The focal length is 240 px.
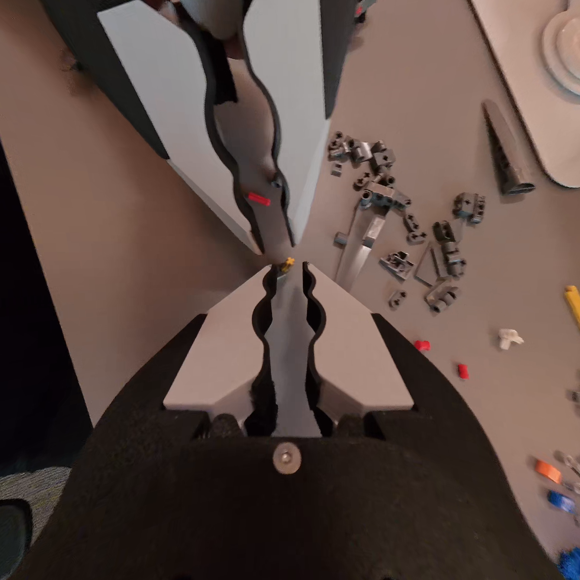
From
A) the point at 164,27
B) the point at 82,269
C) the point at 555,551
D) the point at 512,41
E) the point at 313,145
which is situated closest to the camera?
the point at 164,27

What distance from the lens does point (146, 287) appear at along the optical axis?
0.157m

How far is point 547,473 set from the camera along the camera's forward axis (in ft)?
0.571

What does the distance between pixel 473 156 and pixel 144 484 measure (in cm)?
28.1

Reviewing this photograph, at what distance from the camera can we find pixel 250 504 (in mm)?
43

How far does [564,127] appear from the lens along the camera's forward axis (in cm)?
21.6

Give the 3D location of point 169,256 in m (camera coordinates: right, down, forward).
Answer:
(-0.080, -0.022, 0.162)

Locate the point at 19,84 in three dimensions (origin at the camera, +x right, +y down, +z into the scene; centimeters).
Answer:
(-17.7, -13.5, 15.9)

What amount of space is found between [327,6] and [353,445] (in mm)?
124

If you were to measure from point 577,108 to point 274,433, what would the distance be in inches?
14.85

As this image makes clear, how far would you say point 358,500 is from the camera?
44mm

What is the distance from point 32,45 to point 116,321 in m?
0.195

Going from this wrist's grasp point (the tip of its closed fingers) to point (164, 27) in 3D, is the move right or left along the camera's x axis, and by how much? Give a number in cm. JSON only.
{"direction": "left", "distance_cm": 3.9}

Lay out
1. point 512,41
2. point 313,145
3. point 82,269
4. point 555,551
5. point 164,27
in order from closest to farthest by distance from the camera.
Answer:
point 164,27
point 313,145
point 82,269
point 555,551
point 512,41

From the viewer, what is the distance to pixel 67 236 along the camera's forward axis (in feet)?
0.505

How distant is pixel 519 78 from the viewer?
214 mm

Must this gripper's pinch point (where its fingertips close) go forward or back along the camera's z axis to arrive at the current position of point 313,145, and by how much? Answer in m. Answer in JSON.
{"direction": "back", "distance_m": 0.050}

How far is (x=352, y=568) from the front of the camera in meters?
0.037

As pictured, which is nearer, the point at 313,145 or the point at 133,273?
the point at 313,145

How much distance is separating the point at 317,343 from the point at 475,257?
184mm

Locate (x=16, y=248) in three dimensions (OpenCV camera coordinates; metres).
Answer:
(-0.231, -0.035, 0.206)

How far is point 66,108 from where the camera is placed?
0.531 feet

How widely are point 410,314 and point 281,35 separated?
0.171 m

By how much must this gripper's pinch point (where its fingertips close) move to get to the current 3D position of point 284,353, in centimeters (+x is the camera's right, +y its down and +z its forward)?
(-0.5, 5.8, 1.3)

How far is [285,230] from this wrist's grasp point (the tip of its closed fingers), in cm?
3.6

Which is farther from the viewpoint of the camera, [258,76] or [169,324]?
[169,324]

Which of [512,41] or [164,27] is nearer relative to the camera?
[164,27]
